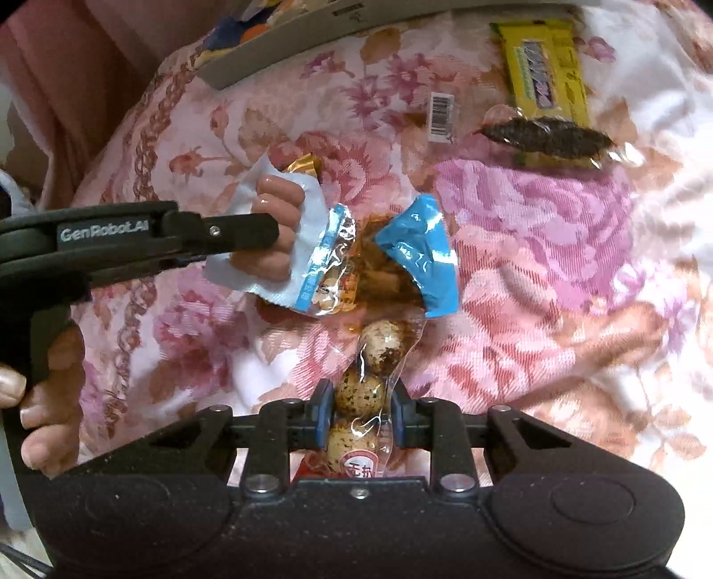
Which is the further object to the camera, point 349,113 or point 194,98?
point 194,98

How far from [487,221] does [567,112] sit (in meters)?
0.096

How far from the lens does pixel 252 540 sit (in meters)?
0.041

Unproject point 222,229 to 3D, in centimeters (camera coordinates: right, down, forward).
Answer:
(-6.3, -3.6, 13.9)

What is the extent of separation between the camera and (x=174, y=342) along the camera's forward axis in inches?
9.95

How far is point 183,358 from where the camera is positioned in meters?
0.243

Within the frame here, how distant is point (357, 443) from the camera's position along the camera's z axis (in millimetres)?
123

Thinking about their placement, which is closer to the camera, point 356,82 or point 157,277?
point 356,82

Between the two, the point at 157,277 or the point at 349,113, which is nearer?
the point at 349,113

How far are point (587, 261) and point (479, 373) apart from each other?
88 mm

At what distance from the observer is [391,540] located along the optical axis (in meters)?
0.043

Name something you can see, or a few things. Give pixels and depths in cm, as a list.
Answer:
- sausage pack (287, 238): 18.2 cm
- blue-ended packet (414, 258): 15.9 cm
- barcode label (440, 116): 18.6 cm
- yellow bar (543, 75): 15.2 cm

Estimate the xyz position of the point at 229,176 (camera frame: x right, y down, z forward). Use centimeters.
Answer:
(-11.4, -11.5, 26.0)

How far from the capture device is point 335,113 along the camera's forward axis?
0.220m

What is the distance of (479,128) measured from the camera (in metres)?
0.180

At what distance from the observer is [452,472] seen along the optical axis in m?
0.060

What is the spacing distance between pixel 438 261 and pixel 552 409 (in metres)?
0.094

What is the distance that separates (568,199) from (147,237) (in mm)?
211
